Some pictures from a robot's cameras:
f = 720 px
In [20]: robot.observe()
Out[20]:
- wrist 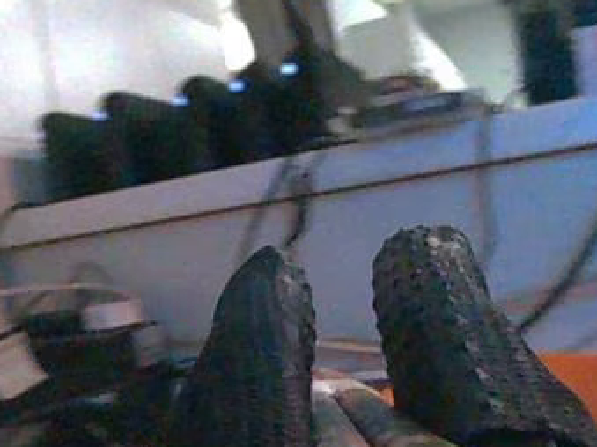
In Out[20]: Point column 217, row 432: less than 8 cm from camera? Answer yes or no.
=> Yes.
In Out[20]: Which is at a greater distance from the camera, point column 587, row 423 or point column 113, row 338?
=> Point column 113, row 338.
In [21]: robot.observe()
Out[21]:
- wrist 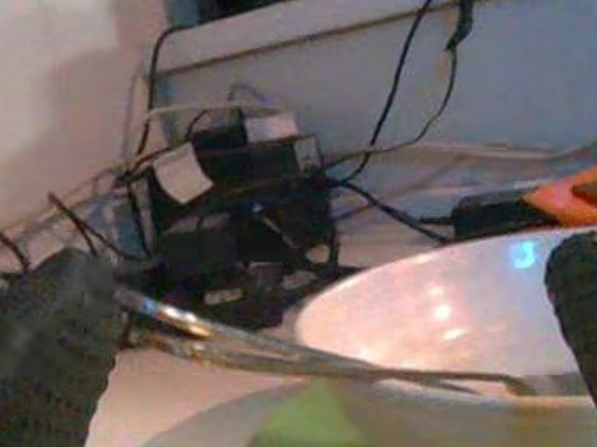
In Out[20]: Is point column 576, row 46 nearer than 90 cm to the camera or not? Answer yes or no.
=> Yes.
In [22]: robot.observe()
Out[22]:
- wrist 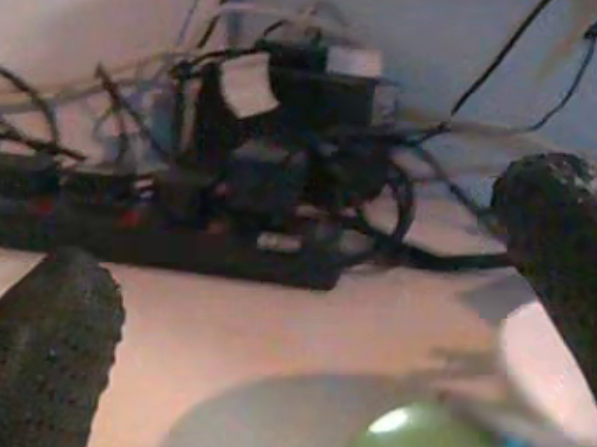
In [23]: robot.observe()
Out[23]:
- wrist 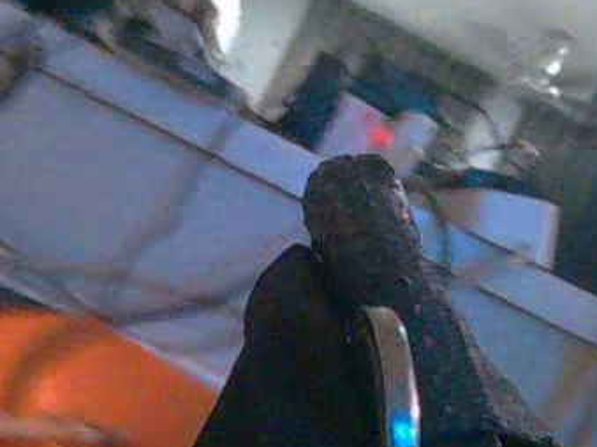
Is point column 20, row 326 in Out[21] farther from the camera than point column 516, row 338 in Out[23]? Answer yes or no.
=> No.
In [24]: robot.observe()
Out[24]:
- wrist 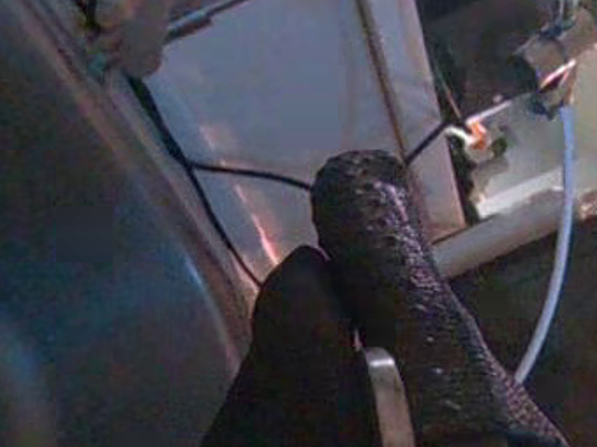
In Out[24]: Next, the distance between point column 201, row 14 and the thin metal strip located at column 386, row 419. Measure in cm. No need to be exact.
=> 45 cm.
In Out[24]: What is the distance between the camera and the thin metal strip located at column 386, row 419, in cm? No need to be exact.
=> 6 cm.
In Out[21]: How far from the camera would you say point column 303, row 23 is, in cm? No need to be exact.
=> 69 cm.
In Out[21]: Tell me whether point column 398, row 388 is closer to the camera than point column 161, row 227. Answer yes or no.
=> Yes.
